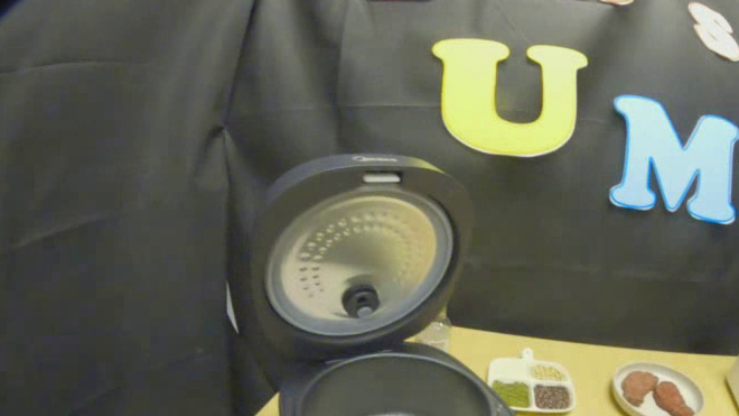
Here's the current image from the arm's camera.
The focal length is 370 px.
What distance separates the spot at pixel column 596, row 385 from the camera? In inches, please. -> around 19.9 inches
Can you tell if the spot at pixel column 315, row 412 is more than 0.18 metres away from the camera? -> yes
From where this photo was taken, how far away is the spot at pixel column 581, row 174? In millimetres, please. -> around 695 millimetres
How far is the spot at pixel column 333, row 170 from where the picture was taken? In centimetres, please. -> around 29.6 centimetres
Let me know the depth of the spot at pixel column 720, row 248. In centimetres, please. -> around 57.3 centimetres
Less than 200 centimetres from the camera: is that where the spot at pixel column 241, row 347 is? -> yes
